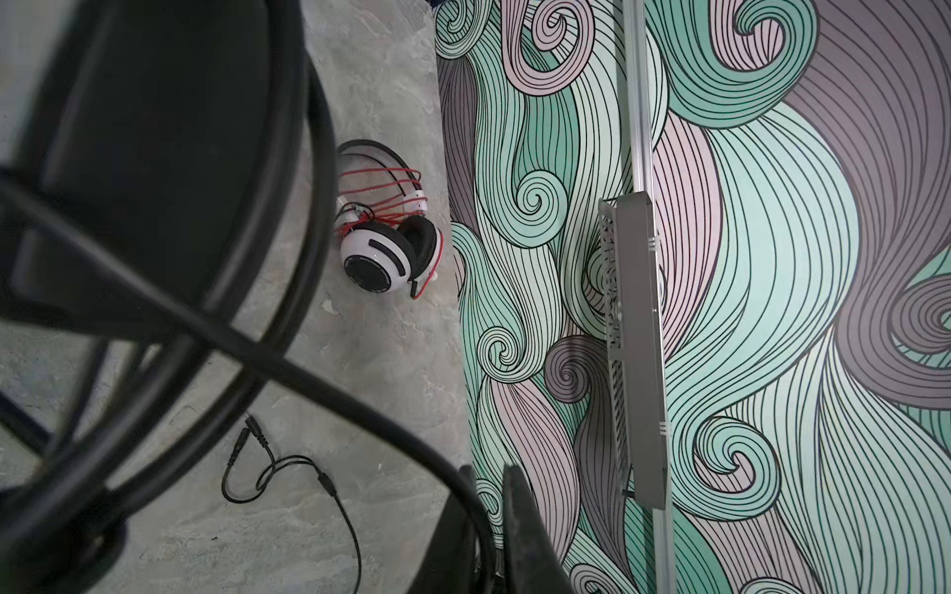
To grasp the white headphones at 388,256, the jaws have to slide left.
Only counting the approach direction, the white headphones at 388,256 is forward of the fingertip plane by 35.5 centimeters.
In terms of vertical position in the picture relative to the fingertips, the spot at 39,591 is further down.
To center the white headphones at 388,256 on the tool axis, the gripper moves 12.8 centimeters left and 7.3 centimeters down.
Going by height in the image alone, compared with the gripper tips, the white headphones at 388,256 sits higher.
